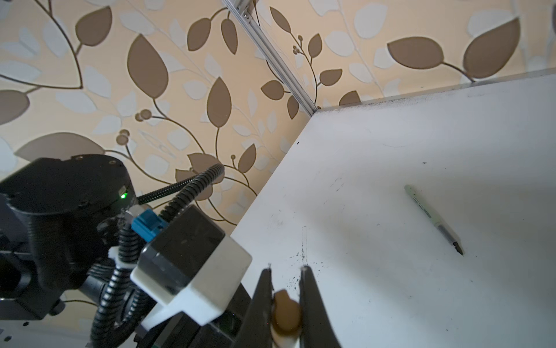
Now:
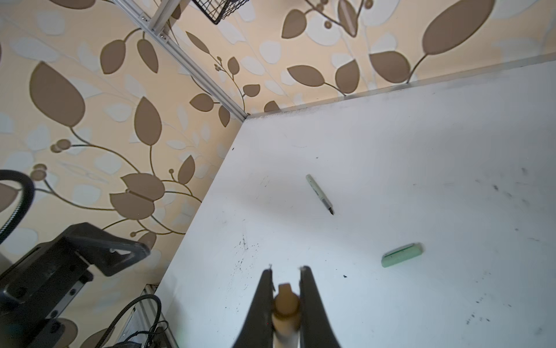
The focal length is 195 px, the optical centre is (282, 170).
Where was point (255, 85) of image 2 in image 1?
[336, 71]
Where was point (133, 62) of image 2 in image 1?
[215, 41]
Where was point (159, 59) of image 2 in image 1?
[238, 40]
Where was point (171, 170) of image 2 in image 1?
[233, 156]
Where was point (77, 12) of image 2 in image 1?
out of view
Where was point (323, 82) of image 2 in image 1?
[441, 61]
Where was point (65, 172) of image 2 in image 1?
[143, 141]
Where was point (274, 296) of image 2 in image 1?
on the gripper
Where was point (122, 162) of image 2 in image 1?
[191, 140]
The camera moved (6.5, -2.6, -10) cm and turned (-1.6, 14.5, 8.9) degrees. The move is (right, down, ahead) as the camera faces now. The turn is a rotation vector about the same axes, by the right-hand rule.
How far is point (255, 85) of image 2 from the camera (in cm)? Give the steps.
In image 1: (336, 71)
Lens distortion: small, but non-square pixels can throw off triangulation
Estimated depth ≈ 71.1 cm
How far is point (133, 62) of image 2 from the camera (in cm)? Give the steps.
In image 1: (215, 41)
Lens distortion: small, but non-square pixels can throw off triangulation
Estimated depth ≈ 65.3 cm
